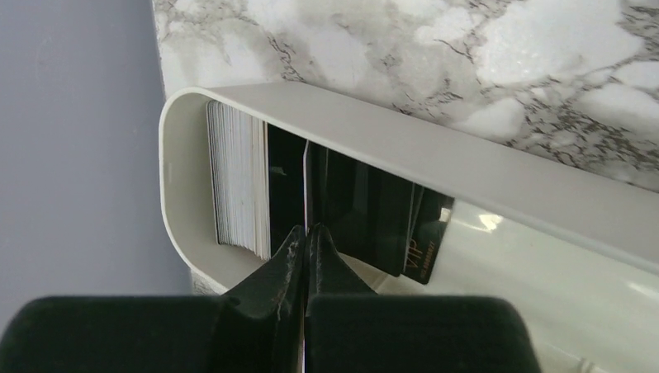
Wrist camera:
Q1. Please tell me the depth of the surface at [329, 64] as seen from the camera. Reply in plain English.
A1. Its depth is about 0.207 m.

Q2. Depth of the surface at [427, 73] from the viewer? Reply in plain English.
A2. Around 0.180 m.

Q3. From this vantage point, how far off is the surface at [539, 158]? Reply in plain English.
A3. It's roughly 0.163 m from the lens.

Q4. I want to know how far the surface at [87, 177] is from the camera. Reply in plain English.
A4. Depth: 0.298 m.

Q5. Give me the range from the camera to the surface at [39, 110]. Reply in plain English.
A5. Somewhere near 0.261 m.

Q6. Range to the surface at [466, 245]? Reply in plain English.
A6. It's about 0.192 m away.

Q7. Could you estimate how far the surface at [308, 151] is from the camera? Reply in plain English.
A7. Its depth is about 0.172 m.

